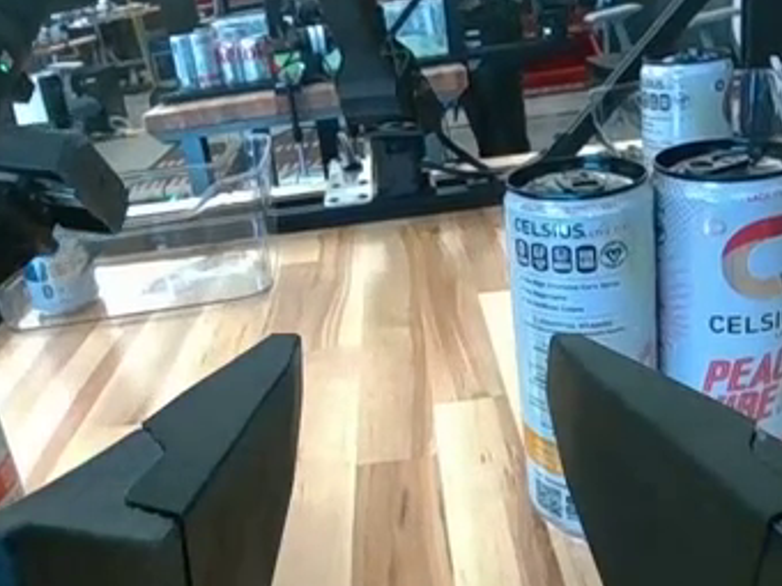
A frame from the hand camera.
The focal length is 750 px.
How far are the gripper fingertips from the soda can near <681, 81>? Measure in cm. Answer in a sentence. The gap is 42.5cm.
